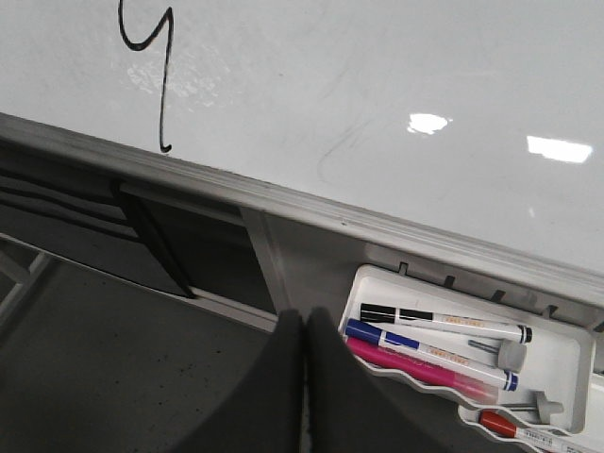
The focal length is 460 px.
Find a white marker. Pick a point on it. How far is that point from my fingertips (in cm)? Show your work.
Where the fingertips would meet: at (308, 342), depth ≈ 11.7 cm
White marker: at (372, 313), depth ≈ 41.3 cm
Ahead = object depth − fingertip depth = 41.3 − 11.7 = 29.6 cm
Right of the fingertips ≈ 5.9 cm
Down from the fingertips ≈ 5.5 cm
Straight-line distance = √(ahead² + right² + down²) = √(29.6² + 5.9² + 5.5²) = 30.7 cm
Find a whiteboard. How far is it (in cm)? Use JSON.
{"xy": [447, 115], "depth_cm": 25.7}
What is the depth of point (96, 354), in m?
1.137
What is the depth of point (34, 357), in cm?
115.0
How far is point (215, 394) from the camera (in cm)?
105.5
